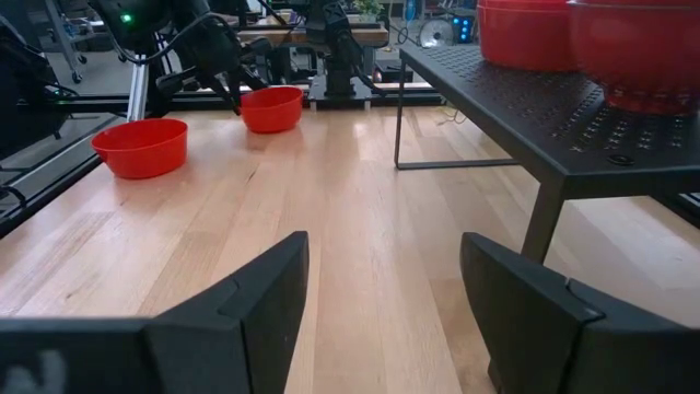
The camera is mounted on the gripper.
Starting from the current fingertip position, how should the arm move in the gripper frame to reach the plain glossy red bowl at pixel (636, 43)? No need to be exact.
right 14 centimetres, up 7 centimetres and forward 10 centimetres

